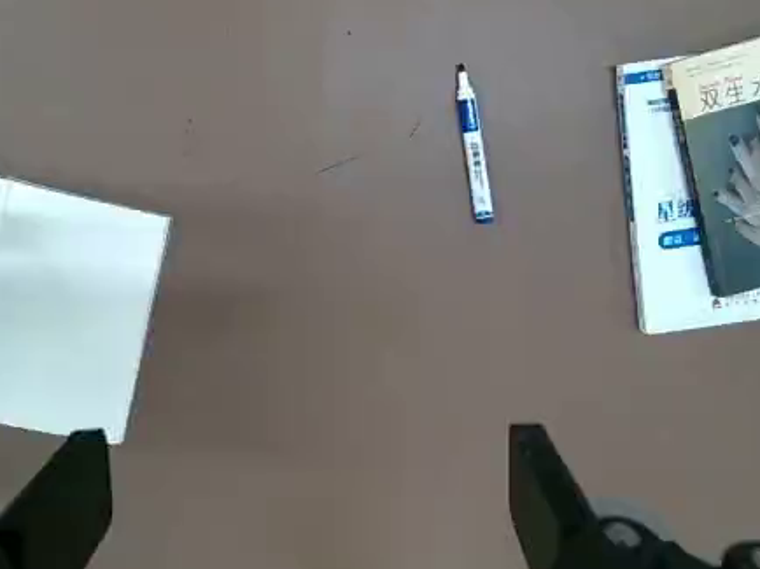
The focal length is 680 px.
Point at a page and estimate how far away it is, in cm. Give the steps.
Position in the image: (76, 272)
Opposite edges: (39, 430), (92, 200)
Size in pixels = √((92 - 39)² + (430 - 200)²) = 236 px
True size ≈ 20.9 cm
Distance = focal length · true size / size in pixels = 680 · 20.9 / 236 = 60.2 cm
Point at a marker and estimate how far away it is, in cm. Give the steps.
Position in the image: (464, 97)
Opposite edges: (461, 63), (484, 223)
Size in pixels = √((484 - 461)² + (223 - 63)²) = 162 px
True size ≈ 13.8 cm
Distance = focal length · true size / size in pixels = 680 · 13.8 / 162 = 57.9 cm
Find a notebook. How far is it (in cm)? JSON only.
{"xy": [13, 298], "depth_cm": 57.7}
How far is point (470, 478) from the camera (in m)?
0.616
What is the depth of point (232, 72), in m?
0.579
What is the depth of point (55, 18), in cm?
57.1
